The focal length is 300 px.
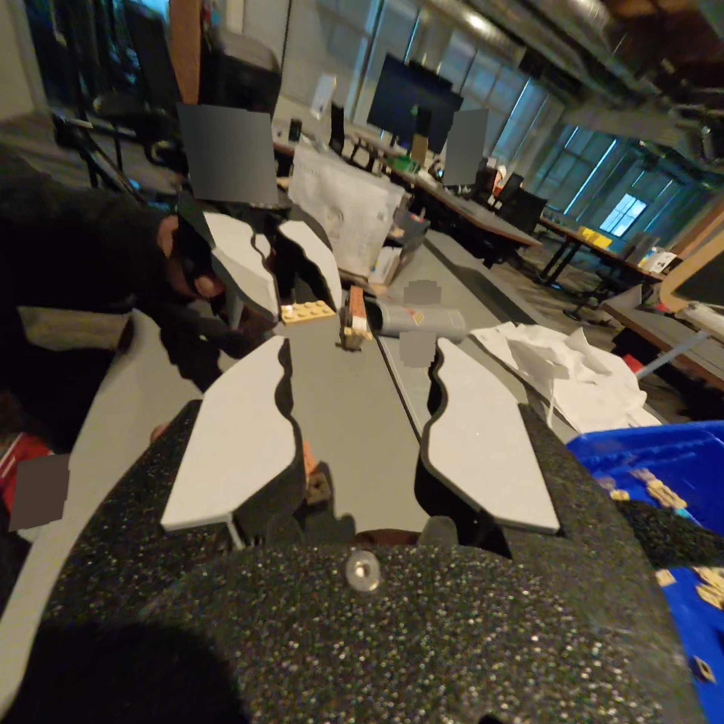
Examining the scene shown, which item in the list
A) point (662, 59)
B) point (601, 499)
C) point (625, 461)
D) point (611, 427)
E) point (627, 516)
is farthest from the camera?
point (662, 59)

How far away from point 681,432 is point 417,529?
0.245 m

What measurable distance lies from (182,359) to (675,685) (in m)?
0.298

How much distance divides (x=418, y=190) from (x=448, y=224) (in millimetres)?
664

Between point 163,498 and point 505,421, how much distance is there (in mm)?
85

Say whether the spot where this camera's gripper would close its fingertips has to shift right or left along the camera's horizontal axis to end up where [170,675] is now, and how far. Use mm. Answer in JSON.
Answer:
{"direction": "left", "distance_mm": 25}

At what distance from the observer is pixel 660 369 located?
142.9 cm

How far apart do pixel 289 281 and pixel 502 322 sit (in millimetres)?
478

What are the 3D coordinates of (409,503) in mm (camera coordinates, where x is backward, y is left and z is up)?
(-231, -36, -107)

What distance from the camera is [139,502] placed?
2.48 inches

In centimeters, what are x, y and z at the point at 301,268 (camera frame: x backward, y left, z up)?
(-20.9, 4.2, 6.5)

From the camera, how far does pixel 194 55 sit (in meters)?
2.082

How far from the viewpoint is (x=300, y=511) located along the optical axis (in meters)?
0.199

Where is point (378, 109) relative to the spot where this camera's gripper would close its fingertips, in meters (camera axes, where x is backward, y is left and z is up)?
(-4.516, -0.246, 3.864)

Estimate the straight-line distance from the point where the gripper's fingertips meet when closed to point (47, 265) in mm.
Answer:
307

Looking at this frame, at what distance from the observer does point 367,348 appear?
1.205ft

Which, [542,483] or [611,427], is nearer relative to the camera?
[542,483]

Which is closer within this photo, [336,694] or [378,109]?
[336,694]

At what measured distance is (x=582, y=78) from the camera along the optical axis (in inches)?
193.45

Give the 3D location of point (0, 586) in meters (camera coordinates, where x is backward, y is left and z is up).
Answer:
(-0.140, 0.167, -0.103)

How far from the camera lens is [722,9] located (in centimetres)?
245.3

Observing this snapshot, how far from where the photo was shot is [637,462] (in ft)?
0.895

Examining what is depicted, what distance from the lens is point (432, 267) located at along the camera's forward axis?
70.2cm

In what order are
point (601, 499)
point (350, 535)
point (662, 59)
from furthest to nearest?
point (662, 59)
point (350, 535)
point (601, 499)

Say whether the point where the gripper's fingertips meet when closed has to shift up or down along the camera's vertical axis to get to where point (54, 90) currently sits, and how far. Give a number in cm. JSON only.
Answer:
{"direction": "up", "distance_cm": 255.6}

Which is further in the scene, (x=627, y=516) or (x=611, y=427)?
(x=611, y=427)

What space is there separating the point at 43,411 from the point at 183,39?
301.5 cm
